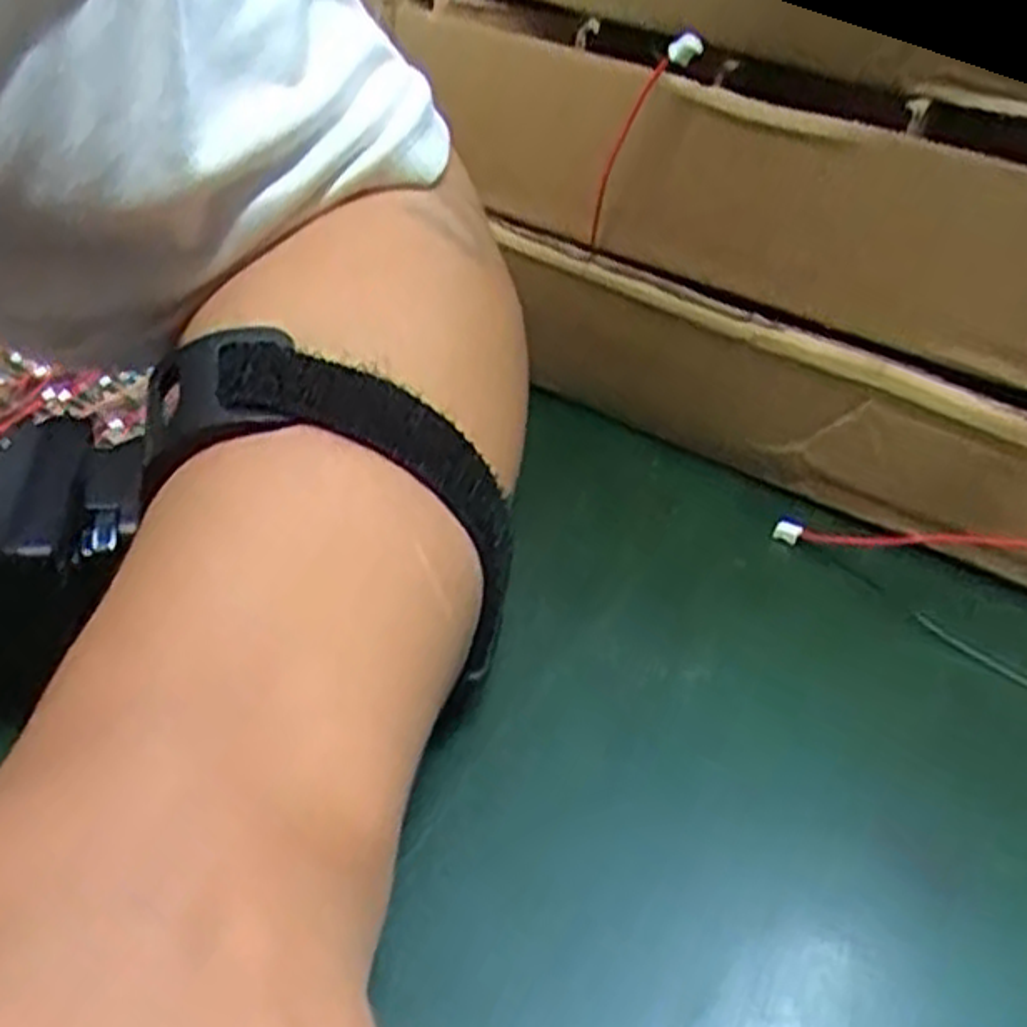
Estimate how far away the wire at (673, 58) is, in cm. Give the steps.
Edges: (700, 35), (589, 236)
Physical size ≈ 6.2 cm
Apparent size = √((700 - 589)² + (236 - 35)²) = 230 px
Focal length ≈ 1050 px
Depth = focal length · physical size / apparent size = 1050 · 6.2 / 230 = 28.3 cm
